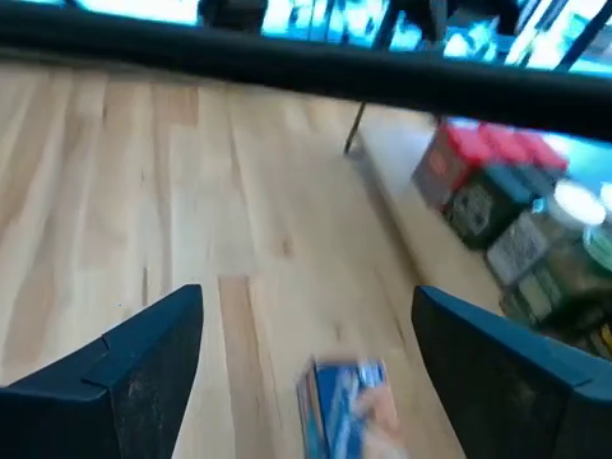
In the direction the gripper is pointing, how far off is the white lid at 576,209? Reply in plain English.
Along the tool axis, the white lid at 576,209 sits beyond the tool tip by 23.8 cm.
Camera view: the white lid at 576,209 left or right of the gripper? Reply in plain English.
To center on the white lid at 576,209, the arm must translate right.
